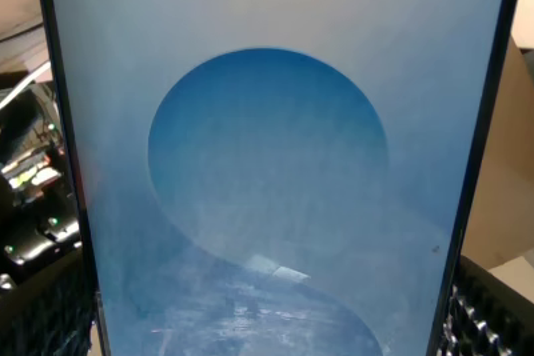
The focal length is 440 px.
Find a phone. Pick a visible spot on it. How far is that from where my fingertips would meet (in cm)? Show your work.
Where the fingertips would meet: pixel (267, 276), depth: about 9.5 cm
Phone: pixel (278, 15), depth: about 6.8 cm
Forward = object depth - fingertip depth = 6.8 - 9.5 = -2.7 cm
Right of the fingertips: about 0.2 cm
Down from the fingertips: about -5.1 cm
Straight-line distance = sqrt(forward^2 + right^2 + down^2) = sqrt((-2.7)^2 + 0.2^2 + (-5.1)^2) = 5.8 cm
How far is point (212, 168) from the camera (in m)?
0.078
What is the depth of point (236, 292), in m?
0.088
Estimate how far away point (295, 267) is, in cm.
8.5
